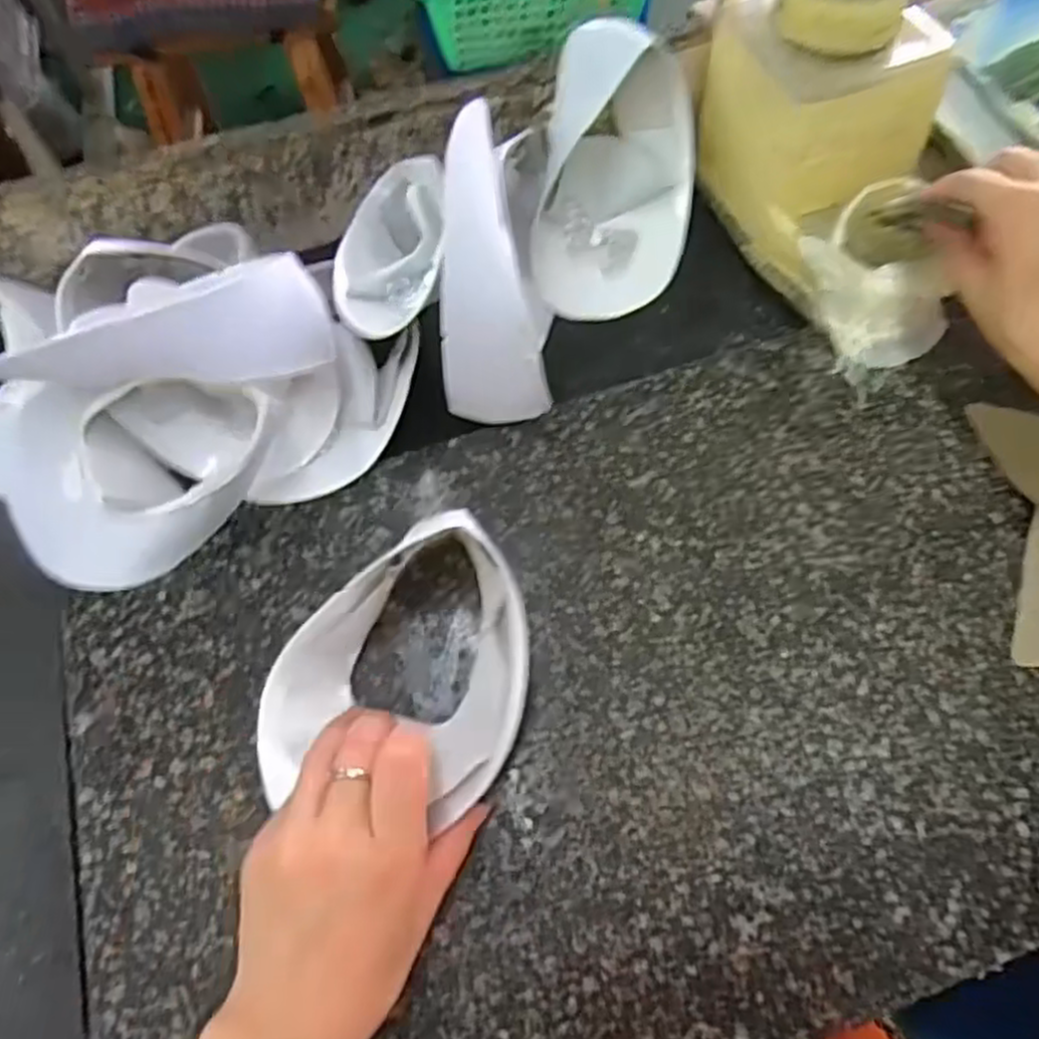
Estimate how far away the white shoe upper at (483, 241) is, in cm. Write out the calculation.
Edges: (483, 97), (495, 424)
True span ≈ 18.7 cm
Apparent span = √((495 - 483)² + (424 - 97)²) = 327 px
Focal length ≈ 750 px
Depth = focal length · true span / apparent span = 750 · 18.7 / 327 = 42.9 cm
